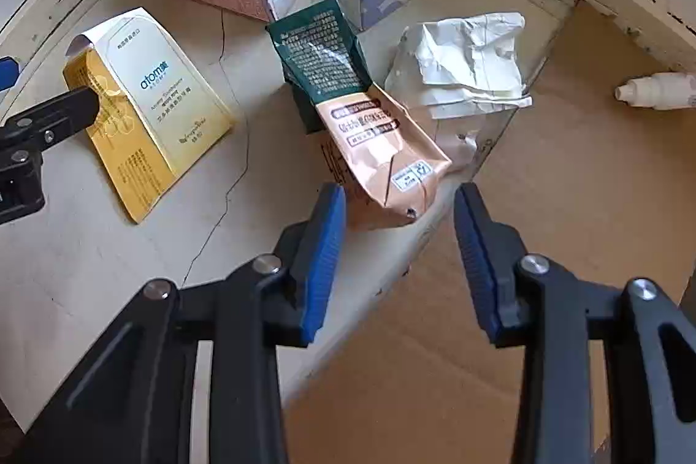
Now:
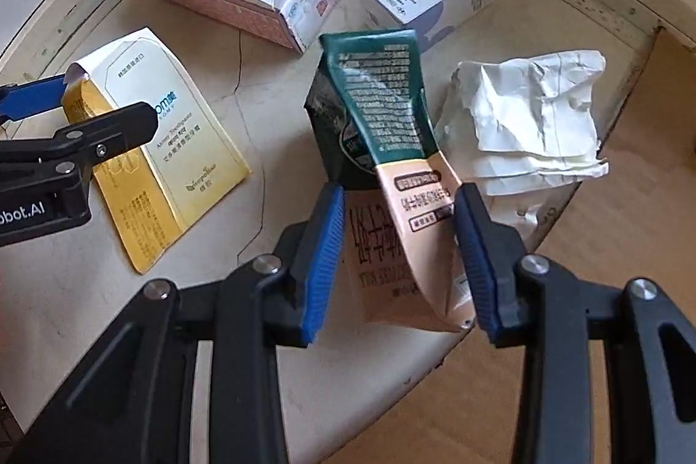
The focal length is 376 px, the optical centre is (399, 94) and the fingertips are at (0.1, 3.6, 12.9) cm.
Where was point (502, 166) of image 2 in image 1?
[442, 96]
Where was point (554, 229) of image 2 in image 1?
[491, 155]
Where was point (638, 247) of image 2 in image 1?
[570, 173]
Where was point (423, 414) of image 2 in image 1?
[395, 322]
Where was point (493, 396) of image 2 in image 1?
[457, 303]
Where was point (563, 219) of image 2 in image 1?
[499, 147]
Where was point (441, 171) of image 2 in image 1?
[381, 100]
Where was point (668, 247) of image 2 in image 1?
[598, 175]
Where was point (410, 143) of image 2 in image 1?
[349, 82]
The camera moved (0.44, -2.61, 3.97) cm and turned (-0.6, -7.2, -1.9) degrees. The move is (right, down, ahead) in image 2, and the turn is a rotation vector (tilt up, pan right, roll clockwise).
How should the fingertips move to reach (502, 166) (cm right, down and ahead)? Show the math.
Match in image 1: (442, 96)
Lens distortion: small
Without the rotation = (442, 96) rotated by (0.6, 7.2, 1.9) degrees = (491, 94)
Parallax in y = 94 - 166 = -72 px
Pixels from centre = 94 - 94 = 0 px
Depth = (focal length * move down - pixels from centre * move ahead) / parallax = (376 * (-2.61) - 0 * 3.97) / (-72) = (-981.36 - 0) / (-72) = -981.36 / (-72) = 13.6 cm
Right of the camera: about 3.9 cm
Down from the camera: about 2.7 cm
Offset = (right, down, depth) - fingertips = (3.9, 2.7, 13.6) - (0.1, 3.6, 12.9) = (3.8, -0.9, 0.7) cm
Between the fingers? maybe
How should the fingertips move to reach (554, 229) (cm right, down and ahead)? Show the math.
Match in image 1: (491, 155)
Lens distortion: too large to triangulate
Estimated depth: about 14.3 cm
Right of the camera: about 6.6 cm
Down from the camera: about 5.7 cm
Offset = (right, down, depth) - fingertips = (6.6, 5.7, 14.3) - (0.1, 3.6, 12.9) = (6.5, 2.1, 1.4) cm
Between the fingers? no
